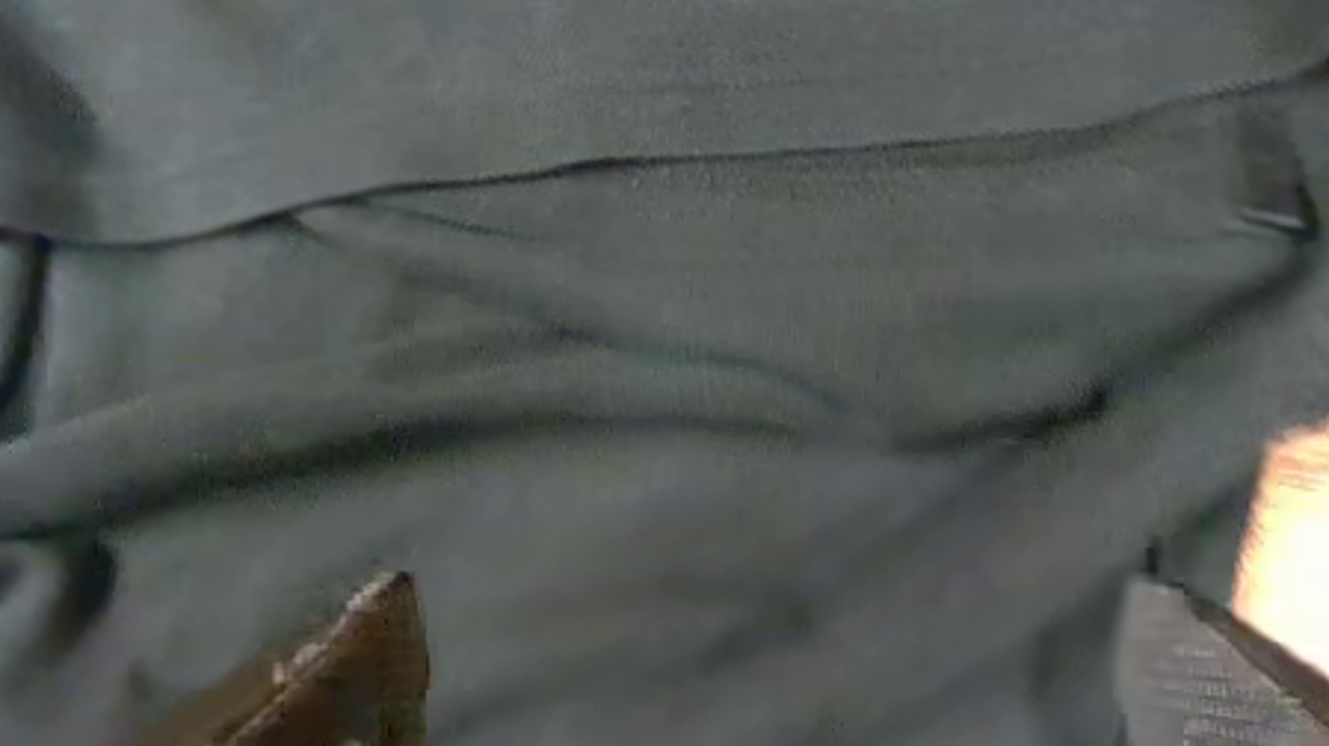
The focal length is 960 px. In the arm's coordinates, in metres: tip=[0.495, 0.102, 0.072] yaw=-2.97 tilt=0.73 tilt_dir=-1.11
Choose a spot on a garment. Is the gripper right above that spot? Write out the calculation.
Garment: pixel (735, 285)
Going straight down, the gripper lands at: (908, 585)
Offset right in the picture ≈ -0.034 m
Offset up in the picture ≈ 0.058 m
Picture right, in the arm's axes = (cos(yaw), sin(yaw)) = (cos(-2.97), sin(-2.97)) = (-0.985, -0.171)
Picture up, in the arm's axes = (-sin(yaw), cos(yaw)) = (0.171, -0.985)
Move = offset right * picture right + offset up * picture up = -0.034 * (-0.985, -0.171) + 0.058 * (0.171, -0.985) = (0.043, -0.051) m
Target = tip + move = (0.495, 0.102) + (0.043, -0.051) = (0.538, 0.051) m
Length of the move = sqrt(0.043^2 + (-0.051)^2) = 0.067 m
Lined up (within 0.02 m)? 0.067 >= 0.02, so no
